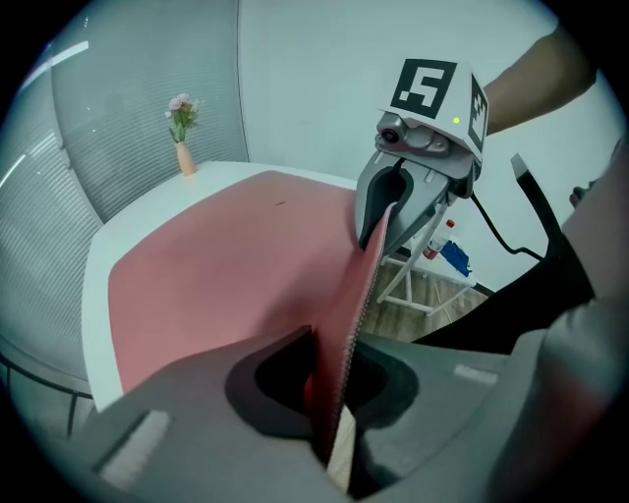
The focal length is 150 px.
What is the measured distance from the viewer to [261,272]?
155mm

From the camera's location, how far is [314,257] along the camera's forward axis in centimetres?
16.7

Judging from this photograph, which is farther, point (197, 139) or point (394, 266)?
point (394, 266)

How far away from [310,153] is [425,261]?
998 mm

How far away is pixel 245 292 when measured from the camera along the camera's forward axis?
0.143 meters

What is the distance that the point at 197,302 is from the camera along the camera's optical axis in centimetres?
13.4

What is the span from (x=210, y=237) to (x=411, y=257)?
671 mm

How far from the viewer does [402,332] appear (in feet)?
2.466

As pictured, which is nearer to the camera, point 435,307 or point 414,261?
point 414,261

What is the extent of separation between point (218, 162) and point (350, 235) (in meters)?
0.653

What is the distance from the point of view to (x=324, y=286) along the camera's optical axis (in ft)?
0.487

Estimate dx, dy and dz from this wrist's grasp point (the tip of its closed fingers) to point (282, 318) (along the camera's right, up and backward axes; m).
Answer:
(-0.039, -0.009, -0.020)

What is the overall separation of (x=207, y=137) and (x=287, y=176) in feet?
2.857

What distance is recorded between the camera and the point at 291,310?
135 millimetres

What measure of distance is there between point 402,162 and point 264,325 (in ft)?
0.689

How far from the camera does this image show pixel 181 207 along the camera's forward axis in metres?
0.259

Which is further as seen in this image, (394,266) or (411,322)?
(394,266)

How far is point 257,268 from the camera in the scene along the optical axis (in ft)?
0.516

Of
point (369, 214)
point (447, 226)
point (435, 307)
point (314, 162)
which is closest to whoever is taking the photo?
point (369, 214)

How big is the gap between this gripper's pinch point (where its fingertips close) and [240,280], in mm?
101

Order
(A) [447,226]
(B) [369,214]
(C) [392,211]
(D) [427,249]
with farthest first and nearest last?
(D) [427,249] → (A) [447,226] → (B) [369,214] → (C) [392,211]

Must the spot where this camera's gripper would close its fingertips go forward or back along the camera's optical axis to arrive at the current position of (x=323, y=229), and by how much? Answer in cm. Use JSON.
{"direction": "forward", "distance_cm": 8.8}

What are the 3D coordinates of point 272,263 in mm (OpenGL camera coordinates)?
(-48, -13, -161)

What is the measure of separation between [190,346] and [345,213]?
0.865 ft

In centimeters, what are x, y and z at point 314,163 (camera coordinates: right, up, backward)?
(-1.3, 65.6, -99.2)

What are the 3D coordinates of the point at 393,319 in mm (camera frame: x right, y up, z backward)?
(476, -412, -800)

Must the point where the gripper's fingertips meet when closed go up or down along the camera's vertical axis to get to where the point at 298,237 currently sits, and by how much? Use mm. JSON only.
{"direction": "up", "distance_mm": 73}
